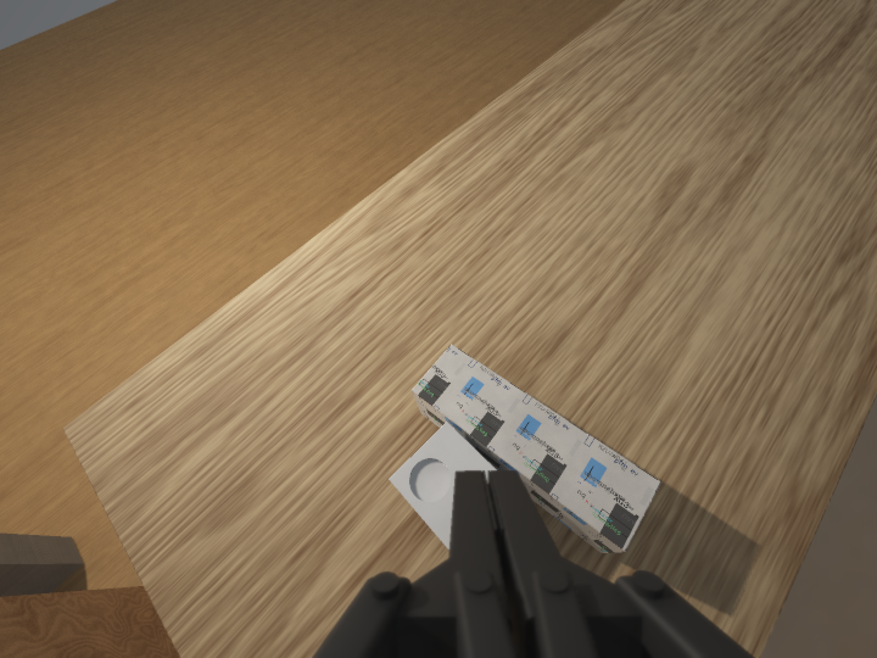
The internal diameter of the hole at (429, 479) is 3.4cm.
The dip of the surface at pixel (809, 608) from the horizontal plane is 90°.
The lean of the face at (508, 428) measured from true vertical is 90°.
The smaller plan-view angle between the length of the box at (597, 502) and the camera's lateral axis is 39°.
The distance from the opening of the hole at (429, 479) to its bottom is 0.4cm.
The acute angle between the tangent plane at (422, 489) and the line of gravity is 89°.
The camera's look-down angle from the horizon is 59°.
